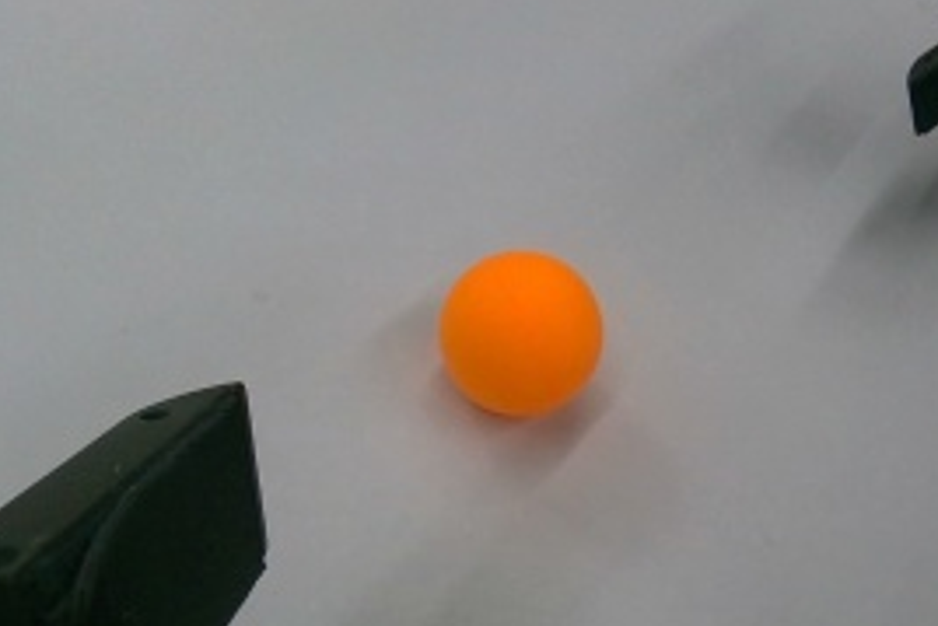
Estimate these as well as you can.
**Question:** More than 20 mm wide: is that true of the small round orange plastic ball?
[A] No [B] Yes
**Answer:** [B]

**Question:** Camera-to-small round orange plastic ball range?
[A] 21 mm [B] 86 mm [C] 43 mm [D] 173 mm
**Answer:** [D]

